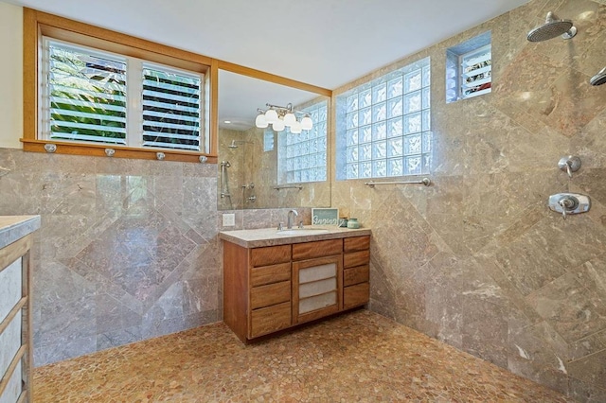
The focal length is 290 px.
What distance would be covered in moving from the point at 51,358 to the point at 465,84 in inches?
144

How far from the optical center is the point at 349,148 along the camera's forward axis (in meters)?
3.24

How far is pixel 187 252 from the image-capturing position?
247cm

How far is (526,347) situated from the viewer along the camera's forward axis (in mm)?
1820

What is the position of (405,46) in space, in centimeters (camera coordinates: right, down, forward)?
(85, -128, 237)

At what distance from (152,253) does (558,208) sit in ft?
9.22

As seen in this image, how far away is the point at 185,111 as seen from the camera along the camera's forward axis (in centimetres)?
255

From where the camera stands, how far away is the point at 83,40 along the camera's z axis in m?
2.11

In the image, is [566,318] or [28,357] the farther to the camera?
[566,318]

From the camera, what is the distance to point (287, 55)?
2508mm

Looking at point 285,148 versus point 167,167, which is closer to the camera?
point 167,167

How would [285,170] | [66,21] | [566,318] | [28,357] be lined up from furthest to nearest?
[285,170] > [66,21] > [566,318] > [28,357]

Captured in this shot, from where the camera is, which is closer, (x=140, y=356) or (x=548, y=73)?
(x=548, y=73)

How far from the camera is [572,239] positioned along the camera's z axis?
165cm

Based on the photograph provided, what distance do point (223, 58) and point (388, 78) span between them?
1552mm

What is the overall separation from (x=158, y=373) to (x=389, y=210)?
2.19 metres

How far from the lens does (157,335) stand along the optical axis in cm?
235

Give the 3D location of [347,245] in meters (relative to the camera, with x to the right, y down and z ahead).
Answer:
(0.41, 0.41, 2.70)

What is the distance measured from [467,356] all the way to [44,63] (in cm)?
366

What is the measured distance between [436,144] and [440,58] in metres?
0.68

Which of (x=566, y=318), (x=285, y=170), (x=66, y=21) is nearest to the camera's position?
(x=566, y=318)

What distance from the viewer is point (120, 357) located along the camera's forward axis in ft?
6.75

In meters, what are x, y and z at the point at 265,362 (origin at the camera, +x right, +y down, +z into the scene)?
(-0.26, 1.12, 1.99)
